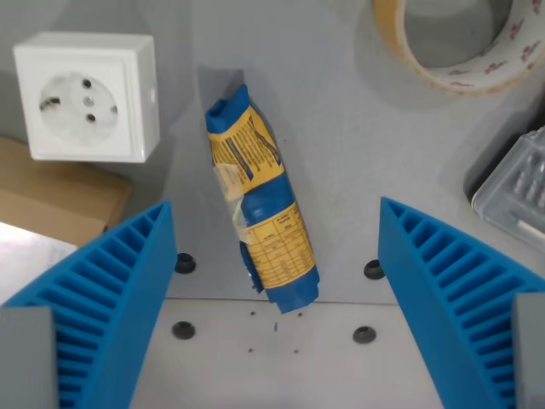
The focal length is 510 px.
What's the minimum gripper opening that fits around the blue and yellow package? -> 1.5 in, roughly.
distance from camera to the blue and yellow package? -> The blue and yellow package sits about 13.1 in away.
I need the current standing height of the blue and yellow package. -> Its top is 1.4 in up.
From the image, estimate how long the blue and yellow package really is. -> My estimate is 5.8 in.
